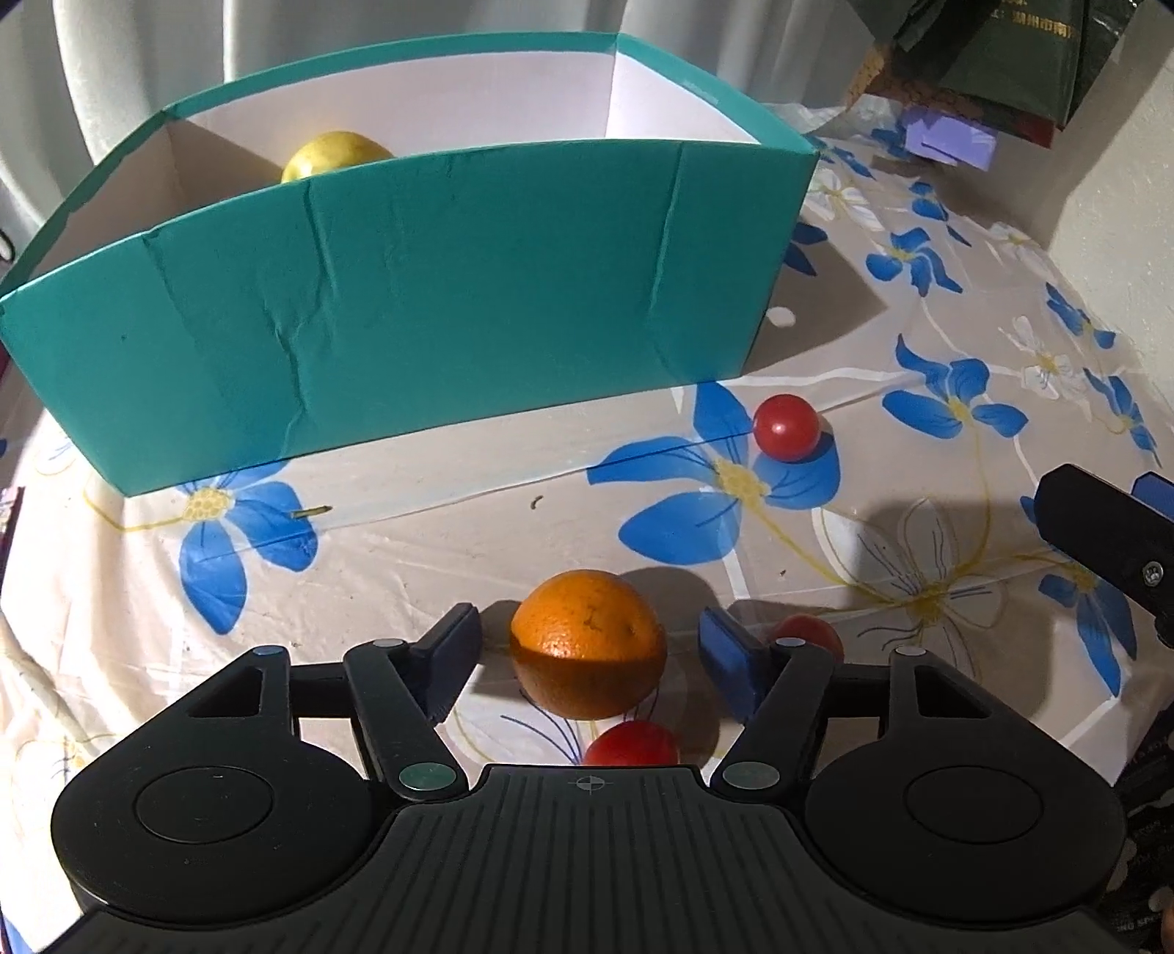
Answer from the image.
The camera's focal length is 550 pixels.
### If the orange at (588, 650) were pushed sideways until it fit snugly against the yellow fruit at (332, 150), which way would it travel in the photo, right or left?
left

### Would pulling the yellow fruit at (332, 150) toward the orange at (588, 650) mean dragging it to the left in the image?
no

